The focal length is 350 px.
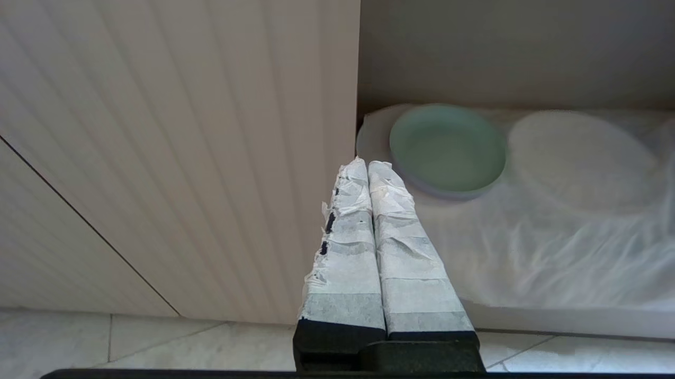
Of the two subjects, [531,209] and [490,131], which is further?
[490,131]

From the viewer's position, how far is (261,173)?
1.321 ft

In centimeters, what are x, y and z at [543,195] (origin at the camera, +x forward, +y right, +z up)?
(54.7, 32.9, -0.9)

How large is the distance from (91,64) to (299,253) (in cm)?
35.8

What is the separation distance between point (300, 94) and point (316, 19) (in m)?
0.071

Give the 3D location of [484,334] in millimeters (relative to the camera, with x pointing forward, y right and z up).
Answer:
(860, 372, -367)

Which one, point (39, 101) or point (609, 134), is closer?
point (39, 101)

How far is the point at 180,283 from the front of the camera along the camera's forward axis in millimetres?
658

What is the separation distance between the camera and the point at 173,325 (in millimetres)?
878

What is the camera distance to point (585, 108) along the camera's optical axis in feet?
2.422

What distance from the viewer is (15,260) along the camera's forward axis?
638 millimetres

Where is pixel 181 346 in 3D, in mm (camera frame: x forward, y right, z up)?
(848, -389, -392)

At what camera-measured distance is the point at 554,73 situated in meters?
0.686

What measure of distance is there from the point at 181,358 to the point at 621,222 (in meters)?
0.947

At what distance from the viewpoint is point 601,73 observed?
26.79 inches

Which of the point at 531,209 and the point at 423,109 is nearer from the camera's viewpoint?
the point at 531,209

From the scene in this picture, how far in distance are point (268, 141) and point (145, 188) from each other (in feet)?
0.636

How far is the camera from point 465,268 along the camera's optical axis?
22.77 inches

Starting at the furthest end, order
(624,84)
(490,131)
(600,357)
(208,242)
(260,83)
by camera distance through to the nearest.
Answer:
(600,357) > (624,84) > (490,131) > (208,242) > (260,83)

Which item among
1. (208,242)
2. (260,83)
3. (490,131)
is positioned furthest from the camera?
(490,131)

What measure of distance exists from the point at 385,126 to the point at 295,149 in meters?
0.301

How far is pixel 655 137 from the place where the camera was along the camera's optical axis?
62.1 cm

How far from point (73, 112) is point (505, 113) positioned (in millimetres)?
712
